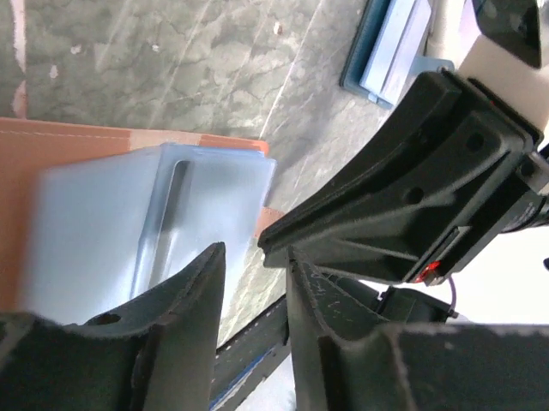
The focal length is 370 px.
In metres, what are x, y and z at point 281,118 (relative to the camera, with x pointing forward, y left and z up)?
(0.219, -0.004, 0.051)

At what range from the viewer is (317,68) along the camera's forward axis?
23.2 cm

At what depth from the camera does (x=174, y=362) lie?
0.214 ft

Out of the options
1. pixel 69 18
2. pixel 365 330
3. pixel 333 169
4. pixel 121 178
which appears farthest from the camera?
pixel 333 169

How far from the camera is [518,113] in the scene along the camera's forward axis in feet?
0.516

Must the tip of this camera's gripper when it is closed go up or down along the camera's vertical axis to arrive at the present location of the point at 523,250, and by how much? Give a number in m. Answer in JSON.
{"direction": "down", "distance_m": 0.056}

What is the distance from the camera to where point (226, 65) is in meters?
0.161

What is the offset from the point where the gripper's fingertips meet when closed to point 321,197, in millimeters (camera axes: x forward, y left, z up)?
(38, -31, 22)

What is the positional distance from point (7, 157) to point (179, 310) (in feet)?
0.220

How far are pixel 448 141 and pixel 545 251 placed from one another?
571 millimetres

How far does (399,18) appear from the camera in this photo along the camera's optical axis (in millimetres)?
292

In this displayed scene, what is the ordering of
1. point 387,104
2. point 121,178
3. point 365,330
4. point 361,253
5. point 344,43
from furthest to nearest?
point 387,104, point 344,43, point 361,253, point 121,178, point 365,330

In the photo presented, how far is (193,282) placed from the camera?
10.0 cm

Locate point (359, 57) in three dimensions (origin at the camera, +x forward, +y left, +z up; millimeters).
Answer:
(271, -62, 108)

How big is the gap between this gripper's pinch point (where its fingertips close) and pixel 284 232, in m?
0.043

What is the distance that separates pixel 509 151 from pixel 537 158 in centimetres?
1.5

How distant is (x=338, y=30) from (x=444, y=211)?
13.5cm

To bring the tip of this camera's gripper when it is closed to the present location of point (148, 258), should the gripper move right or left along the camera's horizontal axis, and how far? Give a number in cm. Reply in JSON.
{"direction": "left", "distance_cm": 4.7}

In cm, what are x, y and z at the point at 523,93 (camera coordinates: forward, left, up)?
(15.4, -10.4, 4.7)

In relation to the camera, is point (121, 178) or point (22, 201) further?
point (121, 178)

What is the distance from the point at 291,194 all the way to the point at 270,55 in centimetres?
11.7

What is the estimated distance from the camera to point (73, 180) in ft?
0.390

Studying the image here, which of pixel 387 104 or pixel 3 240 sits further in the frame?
pixel 387 104

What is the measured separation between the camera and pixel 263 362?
0.390 metres

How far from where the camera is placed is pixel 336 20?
0.227 m

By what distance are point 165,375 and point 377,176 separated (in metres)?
0.143
